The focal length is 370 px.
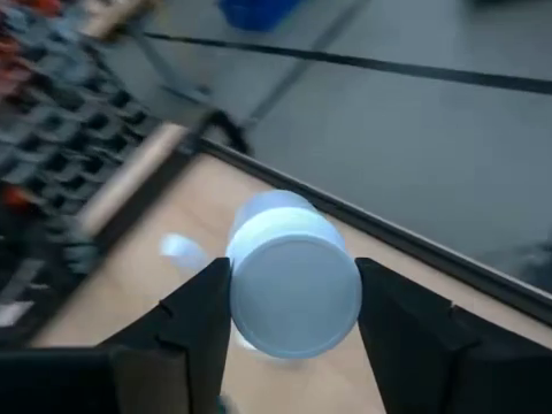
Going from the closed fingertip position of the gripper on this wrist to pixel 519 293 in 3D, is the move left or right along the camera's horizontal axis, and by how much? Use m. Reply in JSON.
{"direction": "right", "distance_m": 0.241}

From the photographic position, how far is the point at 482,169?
54.58 inches

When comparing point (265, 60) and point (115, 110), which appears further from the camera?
point (265, 60)

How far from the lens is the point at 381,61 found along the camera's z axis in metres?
1.969

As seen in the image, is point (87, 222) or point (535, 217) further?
point (535, 217)

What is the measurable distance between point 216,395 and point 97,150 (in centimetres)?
225.1

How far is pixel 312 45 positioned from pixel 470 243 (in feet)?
5.333

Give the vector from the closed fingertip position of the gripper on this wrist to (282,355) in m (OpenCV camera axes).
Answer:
(-0.003, 0.020, -0.012)

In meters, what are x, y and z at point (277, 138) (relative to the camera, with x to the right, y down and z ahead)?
(0.006, -0.361, 1.974)

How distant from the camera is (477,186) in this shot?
53.23 inches

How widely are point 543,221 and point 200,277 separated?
4.597 feet

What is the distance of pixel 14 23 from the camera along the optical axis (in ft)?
5.523

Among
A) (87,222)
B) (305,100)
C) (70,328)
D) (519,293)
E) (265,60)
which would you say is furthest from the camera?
(265,60)

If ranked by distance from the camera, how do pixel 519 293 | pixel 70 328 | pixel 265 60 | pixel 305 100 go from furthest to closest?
pixel 265 60 > pixel 305 100 > pixel 70 328 > pixel 519 293

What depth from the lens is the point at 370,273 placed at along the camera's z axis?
0.304ft

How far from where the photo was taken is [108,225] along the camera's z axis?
2.498 ft

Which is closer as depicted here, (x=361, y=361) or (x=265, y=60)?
(x=361, y=361)

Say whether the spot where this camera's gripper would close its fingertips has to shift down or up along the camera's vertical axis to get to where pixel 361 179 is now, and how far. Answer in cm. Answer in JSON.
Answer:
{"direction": "up", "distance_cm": 13.2}

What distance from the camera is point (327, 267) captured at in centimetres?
9.5

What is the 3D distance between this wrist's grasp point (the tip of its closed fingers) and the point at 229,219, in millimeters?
536

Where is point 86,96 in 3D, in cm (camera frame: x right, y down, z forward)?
(-104.1, -61.0, 198.1)

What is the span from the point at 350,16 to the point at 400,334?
8.554 ft

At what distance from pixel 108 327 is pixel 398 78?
5.648 feet

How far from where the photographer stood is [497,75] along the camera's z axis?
1.591 metres

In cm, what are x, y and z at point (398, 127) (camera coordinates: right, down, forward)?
(53.6, -35.1, 166.6)

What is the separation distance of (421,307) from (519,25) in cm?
209.5

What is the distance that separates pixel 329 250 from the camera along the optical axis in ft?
0.310
